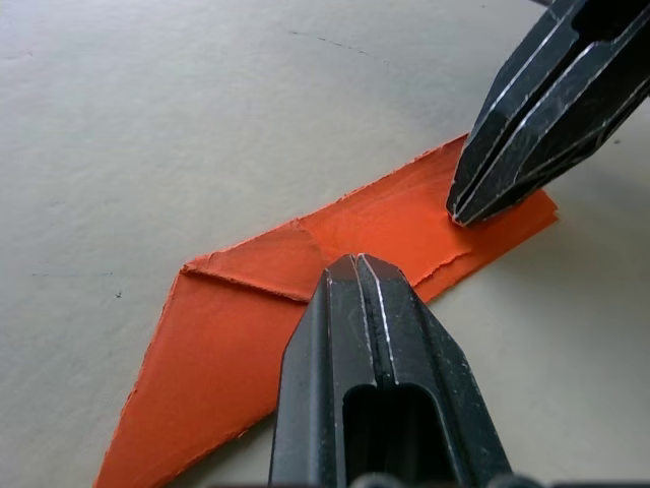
- camera proximity the point at column 112, row 218 vs the point at column 462, row 364: point at column 462, row 364
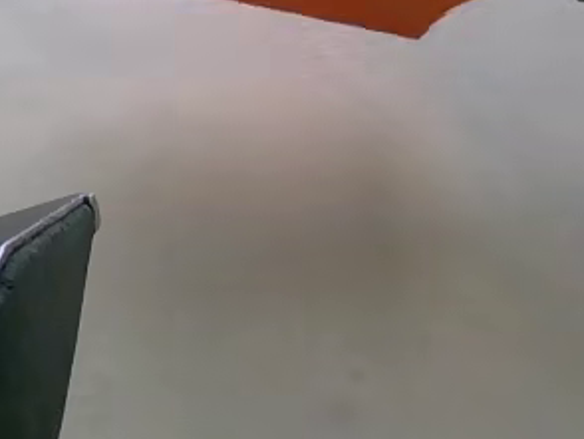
- camera proximity the point at column 40, row 229 vs the point at column 372, row 364: point at column 40, row 229
